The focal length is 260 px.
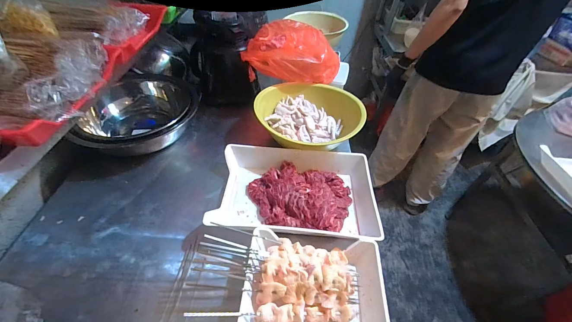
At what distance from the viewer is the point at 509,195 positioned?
4.155 ft

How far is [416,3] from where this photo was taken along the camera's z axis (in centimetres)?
159.7

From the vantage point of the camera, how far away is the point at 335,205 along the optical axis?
628mm

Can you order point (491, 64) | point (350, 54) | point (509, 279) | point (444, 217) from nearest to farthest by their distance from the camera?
1. point (491, 64)
2. point (509, 279)
3. point (444, 217)
4. point (350, 54)

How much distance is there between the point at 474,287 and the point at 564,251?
0.450 metres

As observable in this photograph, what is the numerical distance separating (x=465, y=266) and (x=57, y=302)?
67.90 inches

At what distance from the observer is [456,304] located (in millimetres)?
1273

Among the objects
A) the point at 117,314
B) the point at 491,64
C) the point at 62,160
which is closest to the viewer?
the point at 117,314

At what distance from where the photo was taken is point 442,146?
133.1 cm

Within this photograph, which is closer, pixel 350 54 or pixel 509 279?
pixel 509 279

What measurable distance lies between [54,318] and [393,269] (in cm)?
136.7

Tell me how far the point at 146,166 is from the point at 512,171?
1550 millimetres

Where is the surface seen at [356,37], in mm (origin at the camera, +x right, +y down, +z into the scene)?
(518, -907, 1920)

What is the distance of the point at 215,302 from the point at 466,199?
1.557m

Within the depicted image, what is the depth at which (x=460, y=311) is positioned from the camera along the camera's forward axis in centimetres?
125.4

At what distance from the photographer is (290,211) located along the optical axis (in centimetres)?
62.1

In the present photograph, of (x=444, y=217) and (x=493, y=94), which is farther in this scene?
(x=444, y=217)

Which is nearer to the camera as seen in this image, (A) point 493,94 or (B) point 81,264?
(B) point 81,264

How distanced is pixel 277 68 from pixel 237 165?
12.77 inches

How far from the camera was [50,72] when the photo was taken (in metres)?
0.336

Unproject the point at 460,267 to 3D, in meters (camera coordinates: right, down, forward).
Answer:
(0.965, 0.586, 1.446)

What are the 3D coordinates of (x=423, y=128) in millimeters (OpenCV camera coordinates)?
(674, -158, 1283)

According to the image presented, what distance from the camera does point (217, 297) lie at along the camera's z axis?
0.506 metres
